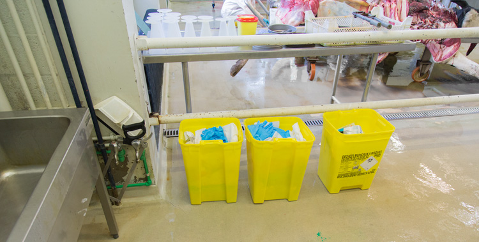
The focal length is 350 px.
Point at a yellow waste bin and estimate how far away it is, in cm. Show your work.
Location: (277, 161)
Endpoints: (268, 199), (288, 117)
Apparent size = √((288 - 268)² + (199 - 117)²) = 84 px
Actual size ≈ 44.5 cm
Distance = focal length · actual size / apparent size = 350 · 44.5 / 84 = 185.4 cm
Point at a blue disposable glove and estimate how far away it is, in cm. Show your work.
Location: (266, 131)
Endpoints: (248, 128), (288, 133)
Apparent size = √((288 - 248)² + (133 - 128)²) = 40 px
Actual size ≈ 21.8 cm
Distance = focal length · actual size / apparent size = 350 · 21.8 / 40 = 190.8 cm
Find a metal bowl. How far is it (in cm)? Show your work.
Location: (281, 29)
Endpoints: (267, 29), (296, 29)
Apparent size = 296 - 267 = 29 px
Actual size ≈ 18.4 cm
Distance = focal length · actual size / apparent size = 350 · 18.4 / 29 = 222.1 cm
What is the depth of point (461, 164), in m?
2.272
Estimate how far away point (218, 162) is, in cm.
178.8
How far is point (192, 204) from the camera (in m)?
1.964
